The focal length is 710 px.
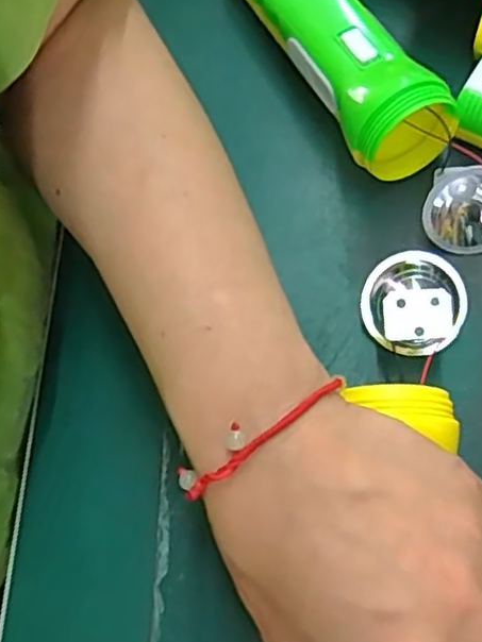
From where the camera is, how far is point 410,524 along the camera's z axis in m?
0.208

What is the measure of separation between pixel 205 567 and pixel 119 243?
13.5 centimetres

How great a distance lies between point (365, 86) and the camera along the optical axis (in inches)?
12.41

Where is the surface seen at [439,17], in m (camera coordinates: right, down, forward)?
(0.111, -0.170, 0.372)

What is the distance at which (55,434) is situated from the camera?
33.1cm

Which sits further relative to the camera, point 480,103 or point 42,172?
point 480,103

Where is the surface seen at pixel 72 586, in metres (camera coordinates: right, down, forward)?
(-0.069, 0.111, 0.319)

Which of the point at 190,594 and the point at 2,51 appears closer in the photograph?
the point at 2,51

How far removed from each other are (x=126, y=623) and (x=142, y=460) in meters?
0.066

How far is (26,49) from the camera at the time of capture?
0.226 meters

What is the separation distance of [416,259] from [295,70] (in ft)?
0.426

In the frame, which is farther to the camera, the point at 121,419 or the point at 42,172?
the point at 121,419

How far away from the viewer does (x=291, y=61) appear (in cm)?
36.3

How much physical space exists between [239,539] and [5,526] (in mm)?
126

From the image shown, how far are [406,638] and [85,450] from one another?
179 mm

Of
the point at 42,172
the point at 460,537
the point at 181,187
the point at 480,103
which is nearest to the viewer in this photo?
the point at 460,537

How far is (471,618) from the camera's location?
199mm

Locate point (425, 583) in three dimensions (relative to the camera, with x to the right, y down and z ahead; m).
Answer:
(0.052, 0.073, 0.200)

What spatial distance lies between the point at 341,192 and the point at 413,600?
0.200 metres

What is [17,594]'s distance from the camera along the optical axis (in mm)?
315

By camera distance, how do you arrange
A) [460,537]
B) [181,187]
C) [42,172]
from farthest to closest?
[42,172]
[181,187]
[460,537]

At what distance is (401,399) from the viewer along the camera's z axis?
248 mm

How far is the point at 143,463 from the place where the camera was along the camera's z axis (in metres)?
0.326
